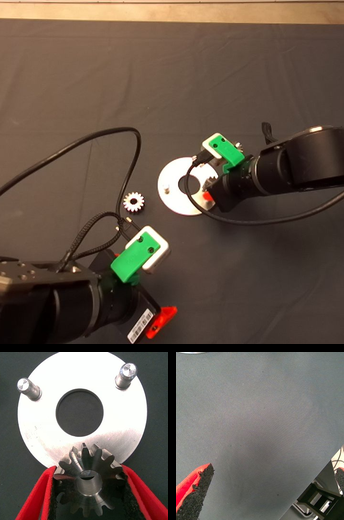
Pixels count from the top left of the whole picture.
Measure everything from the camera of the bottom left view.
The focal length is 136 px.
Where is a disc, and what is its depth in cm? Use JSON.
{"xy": [46, 439], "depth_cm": 14.6}
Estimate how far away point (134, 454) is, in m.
0.142
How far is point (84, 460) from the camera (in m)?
0.078
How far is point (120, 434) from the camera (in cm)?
13.8
